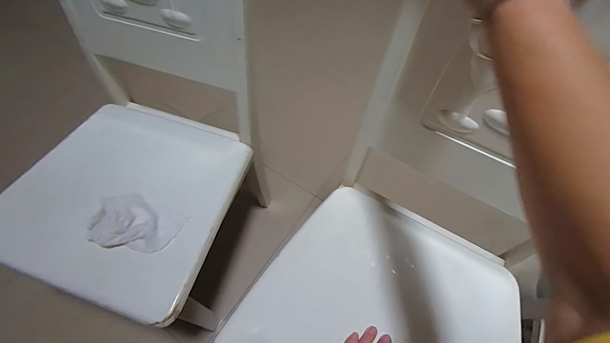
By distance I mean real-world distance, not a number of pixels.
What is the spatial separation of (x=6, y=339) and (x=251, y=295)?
0.637 metres

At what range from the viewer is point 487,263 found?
1.647 ft

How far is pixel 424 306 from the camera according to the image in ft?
1.547

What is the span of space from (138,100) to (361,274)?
78.1 cm

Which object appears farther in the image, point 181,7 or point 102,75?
point 102,75

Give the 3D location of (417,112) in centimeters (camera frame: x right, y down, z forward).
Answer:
(17.0, -8.9, 43.7)

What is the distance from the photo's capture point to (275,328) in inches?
18.26

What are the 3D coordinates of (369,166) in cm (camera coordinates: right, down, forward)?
(14.2, -1.2, 63.3)

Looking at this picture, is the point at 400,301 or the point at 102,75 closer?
the point at 400,301

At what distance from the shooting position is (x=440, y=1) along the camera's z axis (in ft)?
1.106

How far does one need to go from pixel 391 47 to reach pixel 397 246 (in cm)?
33.7

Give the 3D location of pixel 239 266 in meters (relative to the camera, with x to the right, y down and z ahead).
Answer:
(-0.227, 0.332, 1.010)

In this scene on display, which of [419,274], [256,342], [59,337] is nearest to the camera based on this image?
[256,342]

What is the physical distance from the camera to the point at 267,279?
1.601ft

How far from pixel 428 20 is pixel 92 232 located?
63.3 cm

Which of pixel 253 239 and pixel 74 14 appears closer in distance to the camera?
pixel 74 14

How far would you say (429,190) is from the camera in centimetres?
61.8

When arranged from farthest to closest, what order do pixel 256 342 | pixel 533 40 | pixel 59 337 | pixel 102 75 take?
pixel 59 337
pixel 102 75
pixel 256 342
pixel 533 40

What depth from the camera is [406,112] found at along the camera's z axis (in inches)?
17.56

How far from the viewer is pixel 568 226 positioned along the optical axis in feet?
0.583

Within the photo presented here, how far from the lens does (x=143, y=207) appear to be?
55.6 cm

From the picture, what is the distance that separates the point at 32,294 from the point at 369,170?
81.7 centimetres

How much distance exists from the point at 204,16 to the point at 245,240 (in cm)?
74.0
